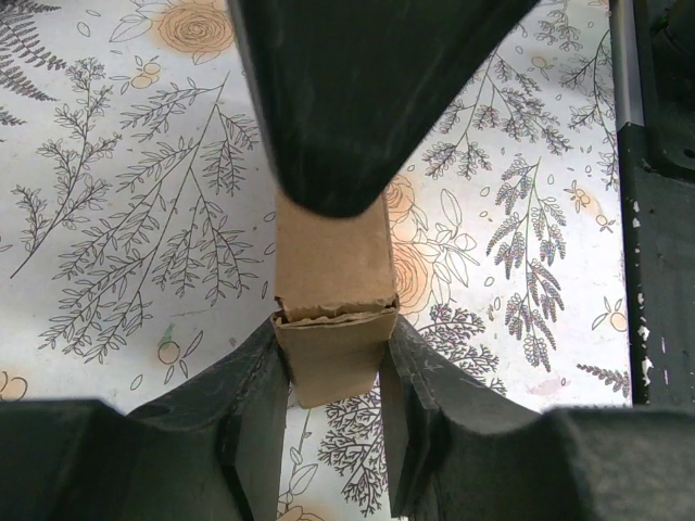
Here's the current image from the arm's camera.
Straight-line range from the fingertips to the small brown kraft paper box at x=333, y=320: 49 millimetres.
